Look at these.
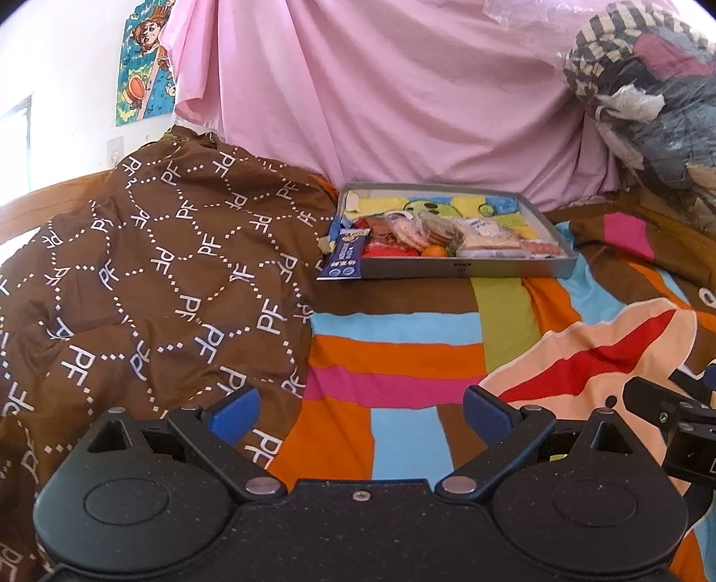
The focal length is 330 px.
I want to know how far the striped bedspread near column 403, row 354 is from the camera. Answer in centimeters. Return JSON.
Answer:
{"result_cm": 34.1}
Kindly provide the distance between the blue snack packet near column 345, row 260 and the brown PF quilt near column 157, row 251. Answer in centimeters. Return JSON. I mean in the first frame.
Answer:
{"result_cm": 22.1}
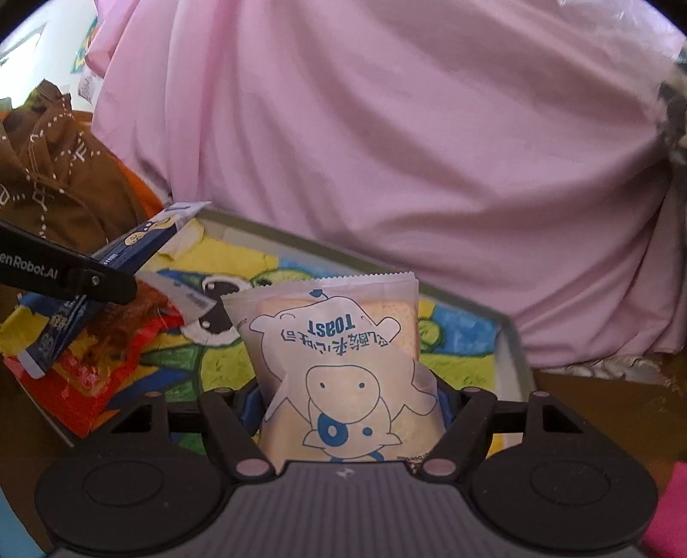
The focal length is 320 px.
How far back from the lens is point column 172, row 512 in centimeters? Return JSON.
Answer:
{"result_cm": 3.8}
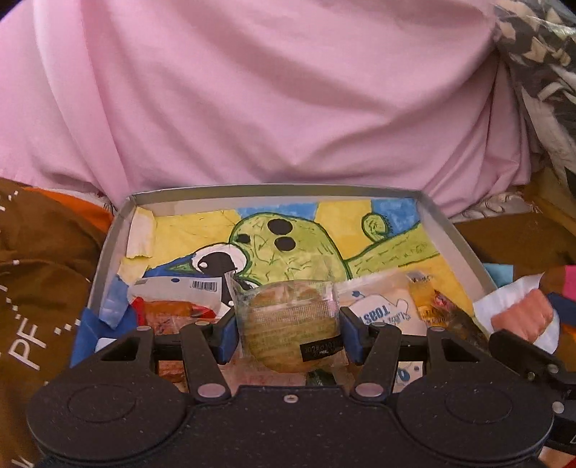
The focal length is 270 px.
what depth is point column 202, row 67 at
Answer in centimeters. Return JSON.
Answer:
{"result_cm": 21.0}
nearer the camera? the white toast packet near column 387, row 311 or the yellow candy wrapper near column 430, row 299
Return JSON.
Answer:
{"result": "white toast packet"}
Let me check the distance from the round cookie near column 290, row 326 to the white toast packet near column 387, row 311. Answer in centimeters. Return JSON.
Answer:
{"result_cm": 8.4}
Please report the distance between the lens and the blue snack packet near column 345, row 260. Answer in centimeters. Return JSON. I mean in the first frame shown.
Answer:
{"result_cm": 36.9}
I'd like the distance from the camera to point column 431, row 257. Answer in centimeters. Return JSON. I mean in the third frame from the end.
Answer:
{"result_cm": 40.2}
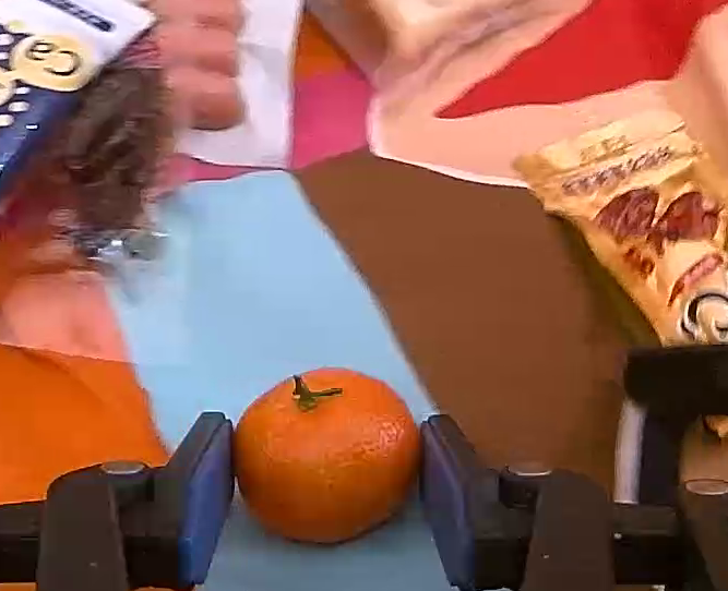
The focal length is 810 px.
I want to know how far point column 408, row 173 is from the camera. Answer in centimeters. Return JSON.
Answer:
{"result_cm": 23.5}
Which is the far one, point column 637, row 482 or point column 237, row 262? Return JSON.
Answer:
{"result": "point column 237, row 262"}
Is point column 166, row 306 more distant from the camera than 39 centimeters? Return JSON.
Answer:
{"result": false}
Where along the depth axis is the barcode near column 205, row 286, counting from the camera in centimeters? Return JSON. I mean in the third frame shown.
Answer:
{"result_cm": 21.6}
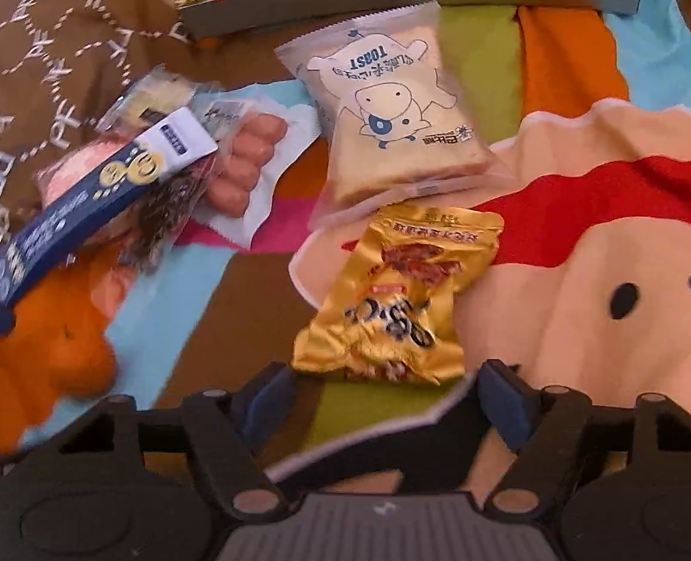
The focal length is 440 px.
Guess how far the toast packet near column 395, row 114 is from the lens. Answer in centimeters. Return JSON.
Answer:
{"result_cm": 21.1}
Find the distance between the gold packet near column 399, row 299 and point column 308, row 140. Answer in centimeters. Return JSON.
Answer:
{"result_cm": 11.5}
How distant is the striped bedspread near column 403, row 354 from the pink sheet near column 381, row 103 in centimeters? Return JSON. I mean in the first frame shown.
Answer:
{"result_cm": 47.6}
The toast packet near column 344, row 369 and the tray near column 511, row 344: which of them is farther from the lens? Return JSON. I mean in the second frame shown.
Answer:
{"result": "tray"}
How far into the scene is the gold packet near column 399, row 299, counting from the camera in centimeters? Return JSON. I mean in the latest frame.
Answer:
{"result_cm": 16.6}
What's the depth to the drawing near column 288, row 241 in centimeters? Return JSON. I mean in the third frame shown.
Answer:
{"result_cm": 26.2}
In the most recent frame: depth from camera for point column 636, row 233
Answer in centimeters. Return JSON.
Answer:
{"result_cm": 14.6}
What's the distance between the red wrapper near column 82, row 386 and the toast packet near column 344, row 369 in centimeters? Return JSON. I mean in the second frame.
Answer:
{"result_cm": 14.2}
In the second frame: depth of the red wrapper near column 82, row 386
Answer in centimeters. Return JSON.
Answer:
{"result_cm": 12.1}
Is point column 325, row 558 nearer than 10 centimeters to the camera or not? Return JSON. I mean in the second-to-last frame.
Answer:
{"result": false}
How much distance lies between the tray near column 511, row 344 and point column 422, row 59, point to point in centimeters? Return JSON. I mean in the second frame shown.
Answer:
{"result_cm": 29.5}
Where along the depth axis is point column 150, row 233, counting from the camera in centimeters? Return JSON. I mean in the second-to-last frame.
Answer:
{"result_cm": 21.1}
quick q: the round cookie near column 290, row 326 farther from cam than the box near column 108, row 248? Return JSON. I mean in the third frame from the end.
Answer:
{"result": false}
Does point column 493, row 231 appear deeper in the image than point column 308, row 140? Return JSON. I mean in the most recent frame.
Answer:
{"result": false}
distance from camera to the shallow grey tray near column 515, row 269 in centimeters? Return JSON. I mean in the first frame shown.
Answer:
{"result_cm": 41.2}
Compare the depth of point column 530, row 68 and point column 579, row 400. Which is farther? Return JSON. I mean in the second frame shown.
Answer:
{"result": "point column 530, row 68"}
